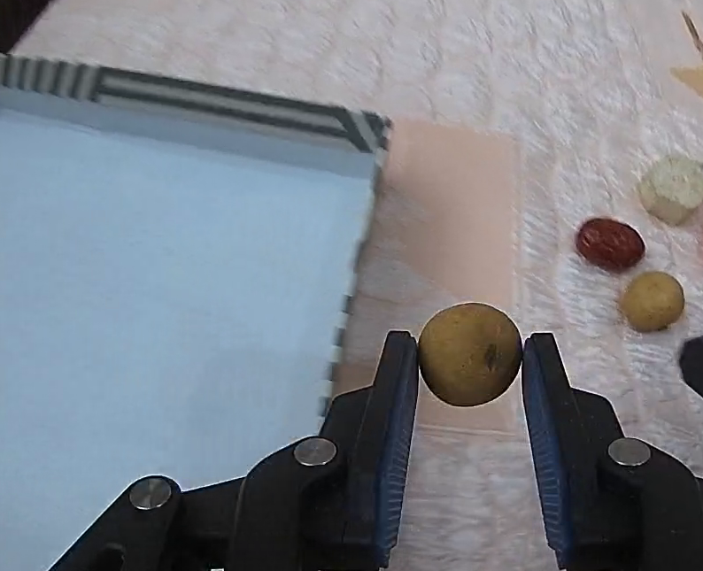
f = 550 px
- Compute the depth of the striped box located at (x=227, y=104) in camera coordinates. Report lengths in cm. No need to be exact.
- ~20 cm
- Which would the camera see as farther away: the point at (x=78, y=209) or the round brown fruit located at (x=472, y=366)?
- the point at (x=78, y=209)
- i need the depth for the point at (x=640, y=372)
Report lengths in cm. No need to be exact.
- ~18 cm
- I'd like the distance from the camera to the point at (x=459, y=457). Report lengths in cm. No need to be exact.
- ~17 cm
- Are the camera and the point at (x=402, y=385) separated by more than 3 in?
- yes
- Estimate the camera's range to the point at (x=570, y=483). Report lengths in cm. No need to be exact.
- ~7 cm
